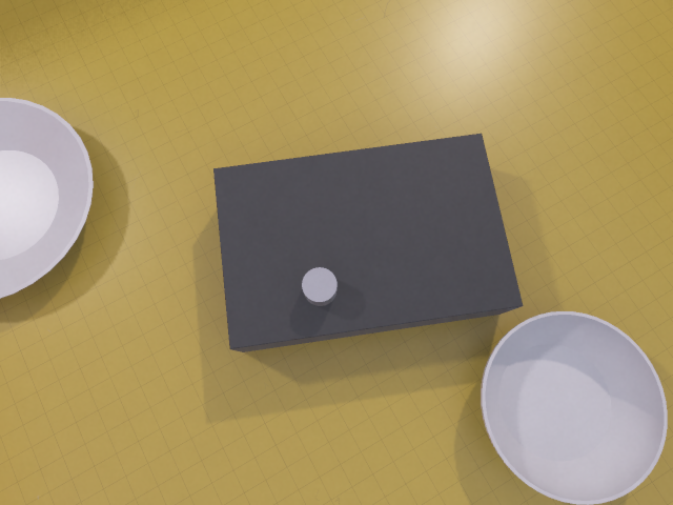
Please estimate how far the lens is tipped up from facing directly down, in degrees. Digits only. 14
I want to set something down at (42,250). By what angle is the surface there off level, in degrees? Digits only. 30
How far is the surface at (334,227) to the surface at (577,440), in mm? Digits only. 213
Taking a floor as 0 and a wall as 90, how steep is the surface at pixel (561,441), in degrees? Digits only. 0
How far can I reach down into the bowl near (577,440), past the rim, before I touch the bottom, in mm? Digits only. 27
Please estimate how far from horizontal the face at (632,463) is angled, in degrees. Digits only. 64
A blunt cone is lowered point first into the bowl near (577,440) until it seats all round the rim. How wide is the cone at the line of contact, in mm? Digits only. 110
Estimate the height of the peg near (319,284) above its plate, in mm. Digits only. 18
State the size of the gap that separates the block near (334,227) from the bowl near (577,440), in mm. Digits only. 9
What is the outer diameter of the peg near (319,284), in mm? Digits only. 21
